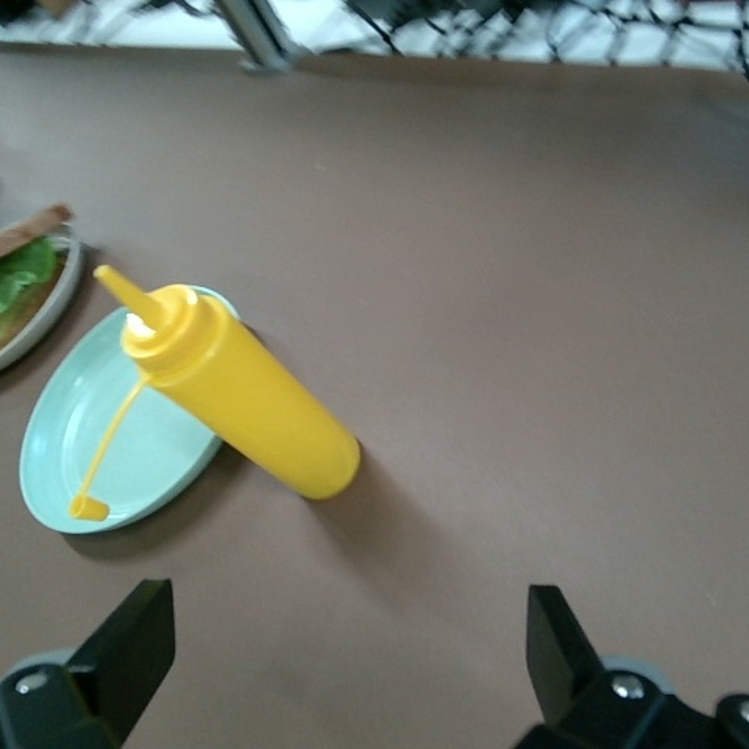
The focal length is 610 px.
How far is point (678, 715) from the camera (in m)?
0.10
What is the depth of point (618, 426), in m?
0.30
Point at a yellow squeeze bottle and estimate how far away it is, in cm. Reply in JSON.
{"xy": [192, 350], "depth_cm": 23.9}
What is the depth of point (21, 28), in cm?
124.7
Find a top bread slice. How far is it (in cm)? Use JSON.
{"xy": [2, 242], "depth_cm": 55.9}
